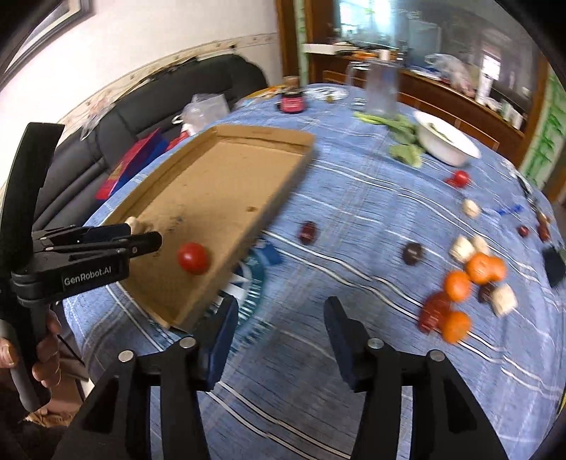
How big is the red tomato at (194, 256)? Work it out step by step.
True size ≈ 3.2 cm
Edge pixels: (194, 242), (194, 275)
Apparent size = 275 − 242 = 33 px
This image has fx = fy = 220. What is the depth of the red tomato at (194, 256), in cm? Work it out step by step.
Distance from the camera = focal length × true size ÷ apparent size = 220 × 3.2 ÷ 33 = 21.3 cm
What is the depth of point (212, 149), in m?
0.36
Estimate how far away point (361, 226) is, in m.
0.23
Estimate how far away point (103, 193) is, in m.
0.65
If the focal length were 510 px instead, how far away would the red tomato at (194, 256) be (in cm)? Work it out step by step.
Distance from the camera = focal length × true size ÷ apparent size = 510 × 3.2 ÷ 33 = 49.5 cm
